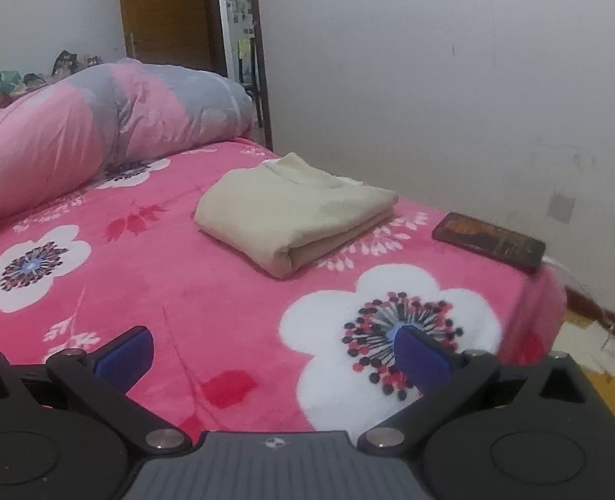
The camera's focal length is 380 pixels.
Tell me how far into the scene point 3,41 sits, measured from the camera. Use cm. roughly 150.9 cm
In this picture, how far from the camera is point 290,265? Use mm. roughly 454 mm
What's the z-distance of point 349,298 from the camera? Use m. roughly 0.417 m
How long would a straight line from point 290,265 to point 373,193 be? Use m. roughly 0.183 m
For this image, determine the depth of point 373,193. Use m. roughly 0.550 m
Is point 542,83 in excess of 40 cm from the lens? yep
